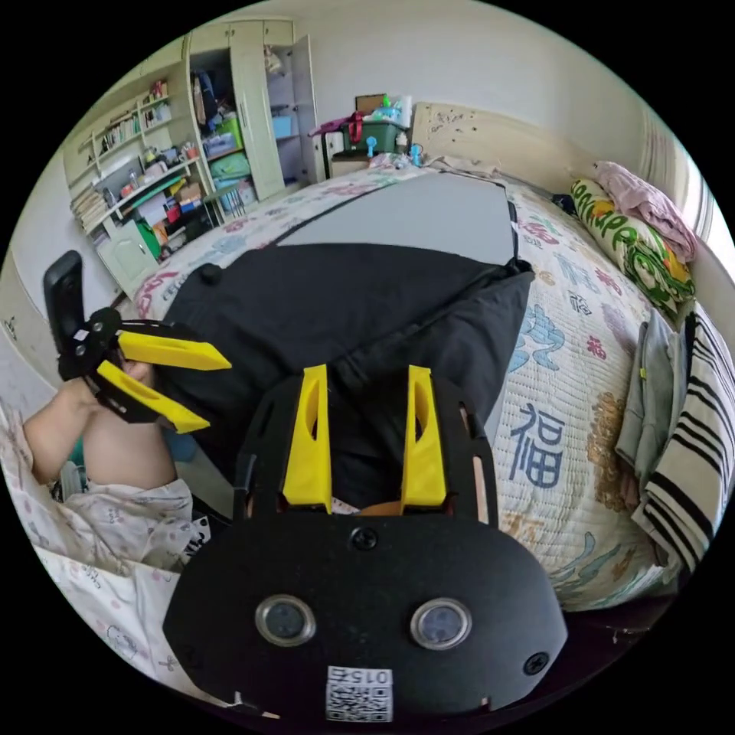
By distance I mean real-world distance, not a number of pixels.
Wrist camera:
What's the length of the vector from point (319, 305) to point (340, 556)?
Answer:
About 30.0 cm.
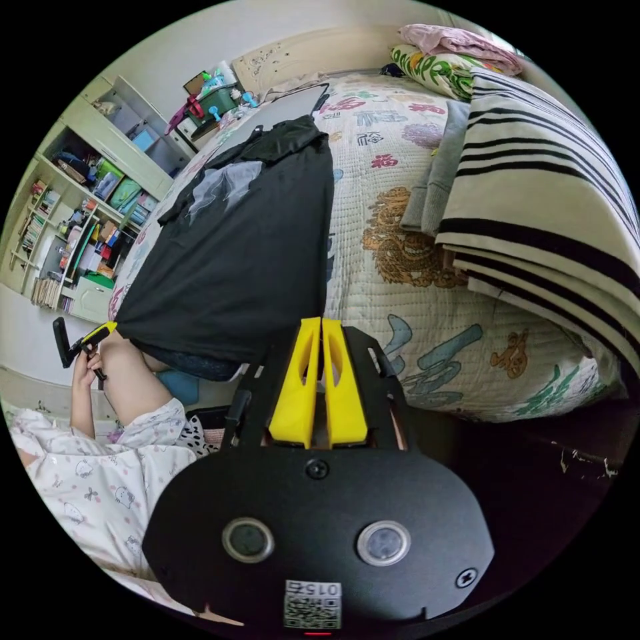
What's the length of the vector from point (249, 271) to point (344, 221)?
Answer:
About 17.4 cm.
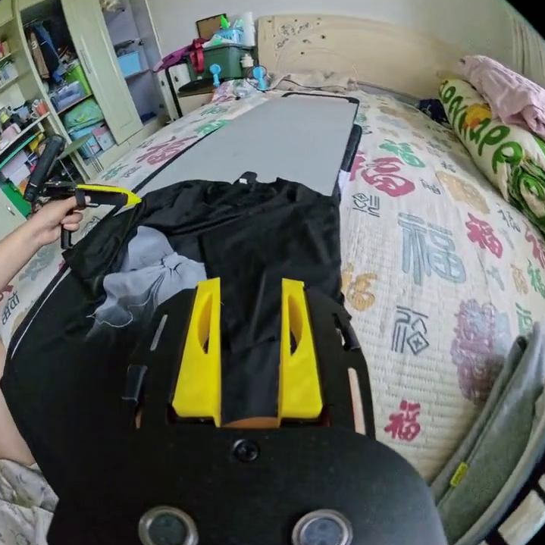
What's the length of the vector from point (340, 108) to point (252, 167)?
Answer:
About 78.7 cm.
